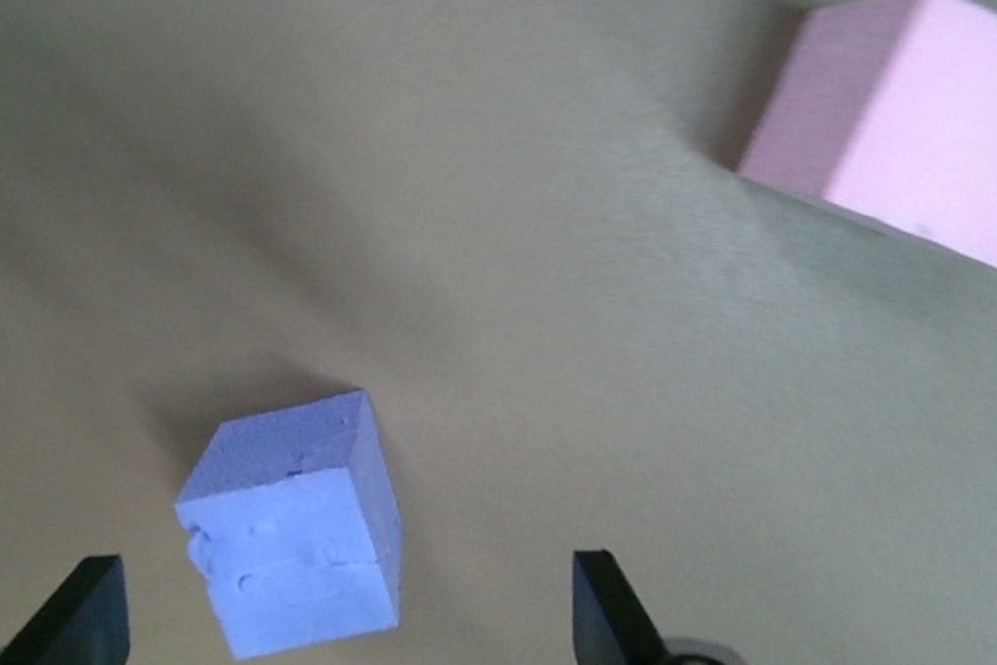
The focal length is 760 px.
If the robot turns its camera a little to the left, does the purple block seen at 285,507 move toward the middle of the view?
a) no b) yes

b

If your eyes travel up the frame, which of the pink block seen at 892,124 or the purple block seen at 285,507 is the final one they meet?
a) the pink block b) the purple block

a

Which side of the pink block seen at 892,124 is the purple block seen at 285,507 not on, left or right?
a) left b) right

b

After applying np.flipud to the image, which would appear lower, the pink block seen at 892,124 or the purple block seen at 285,507?
a) the pink block b) the purple block

a

